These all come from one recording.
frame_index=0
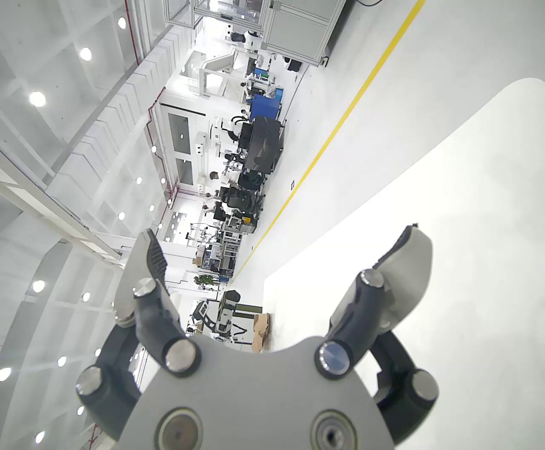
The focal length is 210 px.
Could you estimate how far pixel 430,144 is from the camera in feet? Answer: 3 ft
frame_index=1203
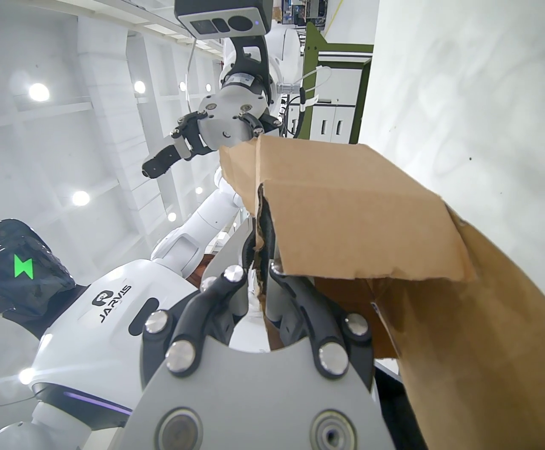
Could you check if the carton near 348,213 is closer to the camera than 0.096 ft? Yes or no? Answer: no
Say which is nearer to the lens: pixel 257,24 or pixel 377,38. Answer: pixel 257,24
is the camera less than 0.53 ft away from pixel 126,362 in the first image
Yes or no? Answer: yes
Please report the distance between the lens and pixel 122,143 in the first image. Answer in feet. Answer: 15 ft
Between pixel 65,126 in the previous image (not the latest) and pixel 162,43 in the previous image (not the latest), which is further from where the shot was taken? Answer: pixel 162,43 in the previous image (not the latest)
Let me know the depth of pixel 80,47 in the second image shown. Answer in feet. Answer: 10 ft
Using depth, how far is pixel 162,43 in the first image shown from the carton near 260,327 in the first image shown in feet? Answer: 23 ft
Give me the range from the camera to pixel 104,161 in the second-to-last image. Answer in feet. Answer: 14 ft
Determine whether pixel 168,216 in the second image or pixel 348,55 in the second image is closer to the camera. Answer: pixel 348,55 in the second image
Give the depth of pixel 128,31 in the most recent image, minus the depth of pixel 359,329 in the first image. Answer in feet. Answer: 11 ft
